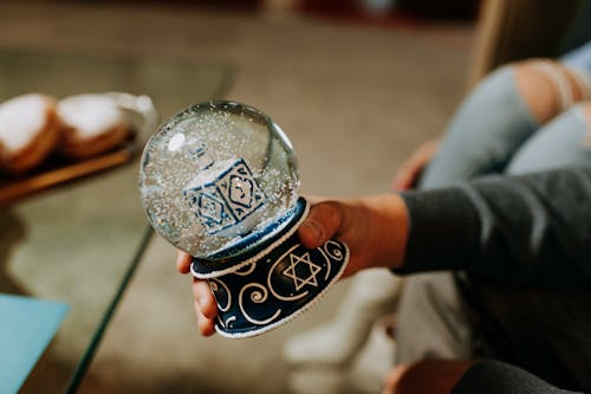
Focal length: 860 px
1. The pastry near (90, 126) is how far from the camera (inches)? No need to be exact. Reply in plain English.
35in, roughly.
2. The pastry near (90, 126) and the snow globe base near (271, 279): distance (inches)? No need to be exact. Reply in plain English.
Somewhere around 15in.
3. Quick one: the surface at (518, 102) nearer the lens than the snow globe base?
no
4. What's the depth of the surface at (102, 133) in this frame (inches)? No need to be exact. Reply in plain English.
Estimated at 35in.
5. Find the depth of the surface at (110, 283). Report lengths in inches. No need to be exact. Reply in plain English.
It's 31in away.
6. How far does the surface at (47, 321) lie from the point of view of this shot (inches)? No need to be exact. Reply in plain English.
I'd estimate 28in.
